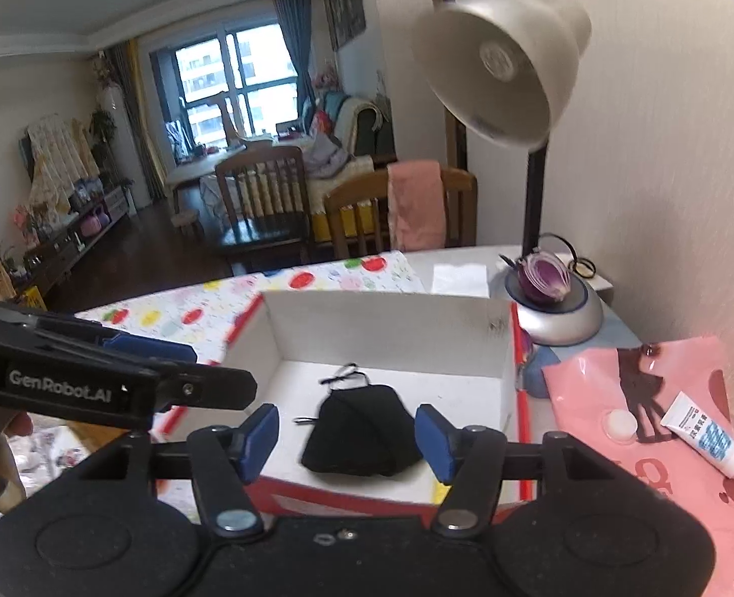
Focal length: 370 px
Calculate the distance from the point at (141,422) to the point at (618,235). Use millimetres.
634
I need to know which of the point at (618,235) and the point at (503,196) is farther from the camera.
point at (503,196)
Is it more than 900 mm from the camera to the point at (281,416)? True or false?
false
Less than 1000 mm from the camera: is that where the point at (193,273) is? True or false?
false
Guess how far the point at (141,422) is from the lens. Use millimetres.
101
